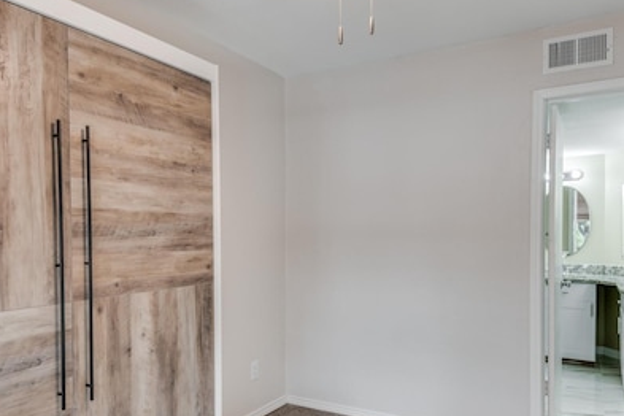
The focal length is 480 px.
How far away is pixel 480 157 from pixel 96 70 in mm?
2142

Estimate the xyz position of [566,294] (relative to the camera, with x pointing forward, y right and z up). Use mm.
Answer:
(4544, 2537, -864)

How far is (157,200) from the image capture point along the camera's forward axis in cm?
210

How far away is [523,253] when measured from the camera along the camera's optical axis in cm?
274

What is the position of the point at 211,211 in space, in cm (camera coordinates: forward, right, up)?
(237, -48, -2)

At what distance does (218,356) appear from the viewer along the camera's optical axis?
7.86ft

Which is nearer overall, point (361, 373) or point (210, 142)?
point (210, 142)

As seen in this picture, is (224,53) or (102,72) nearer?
(102,72)

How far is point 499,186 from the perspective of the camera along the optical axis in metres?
2.84

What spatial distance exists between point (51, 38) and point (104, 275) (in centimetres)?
87

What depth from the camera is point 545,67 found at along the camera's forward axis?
270 centimetres

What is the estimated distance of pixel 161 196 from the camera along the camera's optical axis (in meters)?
2.11

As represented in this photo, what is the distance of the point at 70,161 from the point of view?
179 cm

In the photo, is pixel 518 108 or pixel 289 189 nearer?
pixel 518 108

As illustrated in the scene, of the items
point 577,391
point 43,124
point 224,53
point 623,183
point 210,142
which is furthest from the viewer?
point 623,183

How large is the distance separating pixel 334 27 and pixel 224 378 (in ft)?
7.50

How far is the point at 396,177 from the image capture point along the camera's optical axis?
323 centimetres

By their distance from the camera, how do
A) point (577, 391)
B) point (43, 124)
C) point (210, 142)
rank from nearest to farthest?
point (43, 124) < point (210, 142) < point (577, 391)

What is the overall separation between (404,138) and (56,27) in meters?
2.10

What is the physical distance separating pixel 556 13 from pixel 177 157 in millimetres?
2136

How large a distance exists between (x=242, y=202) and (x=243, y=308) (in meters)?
0.72

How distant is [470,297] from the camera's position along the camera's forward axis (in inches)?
115

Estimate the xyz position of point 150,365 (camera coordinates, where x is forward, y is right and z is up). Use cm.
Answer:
(207, -68, -67)
